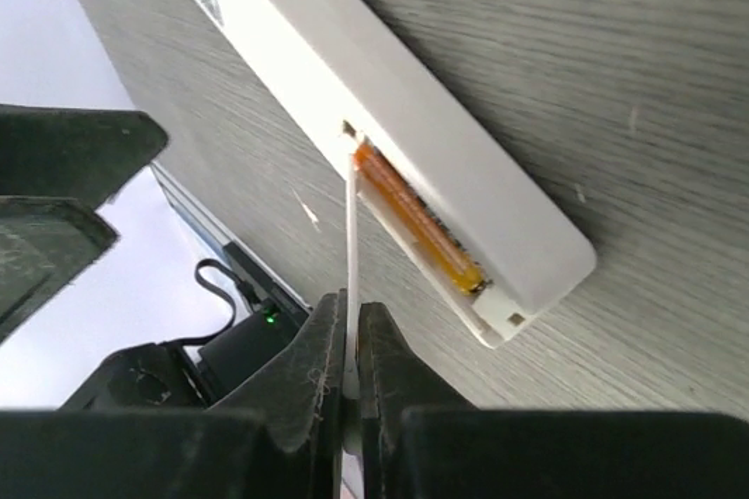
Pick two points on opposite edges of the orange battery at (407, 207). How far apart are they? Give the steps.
True span: about 4.1 cm
Edge pixels: (358, 149), (477, 289)
Span in the image = sqrt((477 - 358)^2 + (289 - 149)^2) = 184 px
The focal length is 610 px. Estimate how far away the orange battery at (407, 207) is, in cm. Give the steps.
Depth = focal length * true span / span in the image = 610 * 4.1 / 184 = 13.6 cm
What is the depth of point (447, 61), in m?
0.131
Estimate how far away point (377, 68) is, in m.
0.130
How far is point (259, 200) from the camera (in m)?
0.335
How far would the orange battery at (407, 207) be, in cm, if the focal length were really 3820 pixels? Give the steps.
Depth = focal length * true span / span in the image = 3820 * 4.1 / 184 = 85.1 cm
